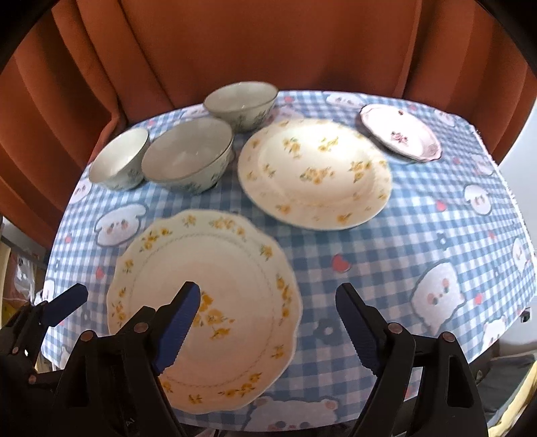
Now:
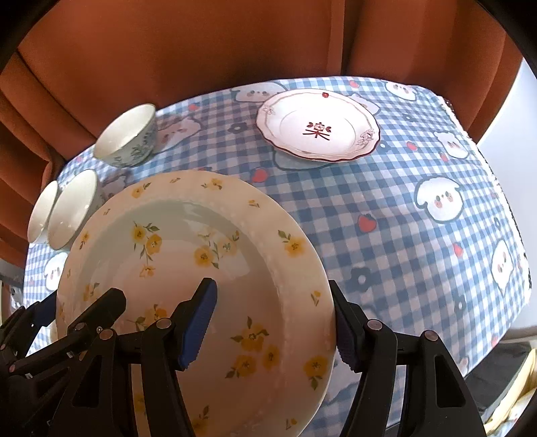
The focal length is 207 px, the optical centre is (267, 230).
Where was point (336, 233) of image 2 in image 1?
[425, 208]
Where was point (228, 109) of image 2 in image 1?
[324, 108]
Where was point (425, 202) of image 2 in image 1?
[469, 200]
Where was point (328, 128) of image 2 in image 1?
[405, 138]
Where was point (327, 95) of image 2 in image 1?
[402, 113]
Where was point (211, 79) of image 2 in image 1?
[306, 79]
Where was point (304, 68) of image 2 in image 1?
[378, 88]
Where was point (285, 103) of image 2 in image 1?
[375, 113]
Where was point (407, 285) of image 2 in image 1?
[467, 250]
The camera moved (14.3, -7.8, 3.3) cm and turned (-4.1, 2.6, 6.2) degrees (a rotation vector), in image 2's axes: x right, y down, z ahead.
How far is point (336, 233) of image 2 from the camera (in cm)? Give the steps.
In image 1: (425, 208)
Lens distortion: too large to triangulate
Depth ≈ 21.4 cm
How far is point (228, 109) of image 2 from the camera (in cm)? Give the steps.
In image 1: (324, 108)
Lens distortion: too large to triangulate
Depth ≈ 32.0 cm
